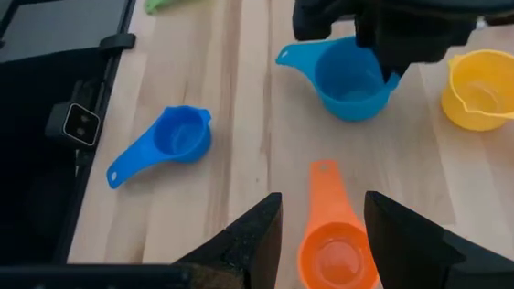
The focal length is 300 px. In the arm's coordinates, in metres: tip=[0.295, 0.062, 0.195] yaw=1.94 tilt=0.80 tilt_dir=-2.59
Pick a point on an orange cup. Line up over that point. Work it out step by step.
Orange cup: pixel (336, 264)
Where the gripper would land: (341, 253)
Offset right in the image ≈ -0.006 m
Offset up in the image ≈ -0.010 m
Image right, in the arm's axes = (cos(yaw), sin(yaw)) = (cos(1.94), sin(1.94)) = (-0.361, 0.933)
Image up, in the arm's axes = (-sin(yaw), cos(yaw)) = (-0.933, -0.361)
Move = offset right × image right + offset up × image up = -0.006 × (-0.361, 0.933) + (-0.010) × (-0.933, -0.361) = (0.011, -0.002) m
Target = tip + move = (0.295, 0.062) + (0.011, -0.002) = (0.306, 0.060) m
Length of the move = √(0.011² + (-0.002)²) = 0.011 m
Lined up already (within 0.02 m)? 0.011 < 0.02, so yes
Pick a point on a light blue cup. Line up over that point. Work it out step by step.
Light blue cup: pixel (340, 67)
Where the gripper would land: (341, 253)
Offset right in the image ≈ 0.012 m
Offset up in the image ≈ 0.201 m
Image right, in the arm's axes = (cos(yaw), sin(yaw)) = (cos(1.94), sin(1.94)) = (-0.361, 0.933)
Image up, in the arm's axes = (-sin(yaw), cos(yaw)) = (-0.933, -0.361)
Move = offset right × image right + offset up × image up = 0.012 × (-0.361, 0.933) + 0.201 × (-0.933, -0.361) = (-0.192, -0.061) m
Target = tip + move = (0.295, 0.062) + (-0.192, -0.061) = (0.103, 0.001) m
Length of the move = √((-0.192)² + (-0.061)²) = 0.201 m
Lined up already (within 0.02 m)? 0.201 ≥ 0.02, so no
